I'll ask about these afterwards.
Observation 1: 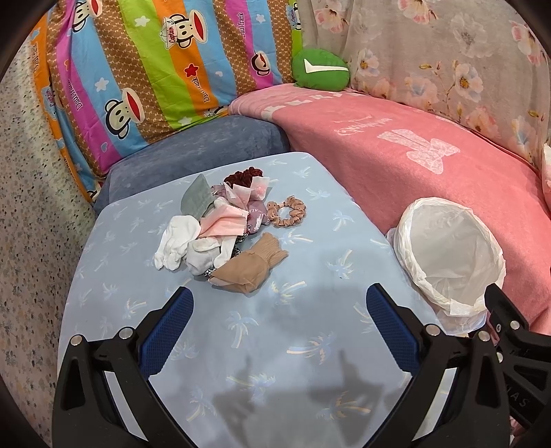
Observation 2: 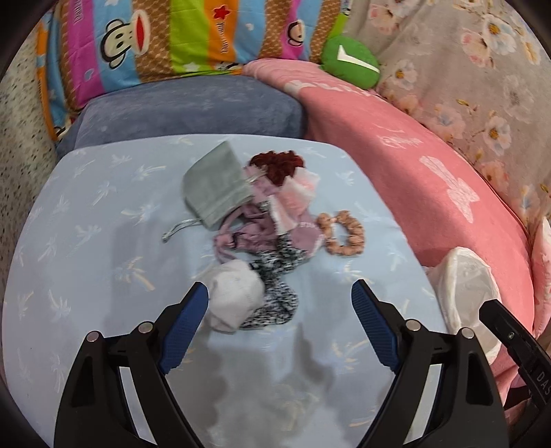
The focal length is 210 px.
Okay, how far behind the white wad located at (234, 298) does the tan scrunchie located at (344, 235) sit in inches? 4.9
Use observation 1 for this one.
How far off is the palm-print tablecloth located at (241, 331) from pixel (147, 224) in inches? 12.9
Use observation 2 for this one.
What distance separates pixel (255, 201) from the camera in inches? 9.3
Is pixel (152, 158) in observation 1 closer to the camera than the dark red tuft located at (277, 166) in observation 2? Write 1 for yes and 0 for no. 0
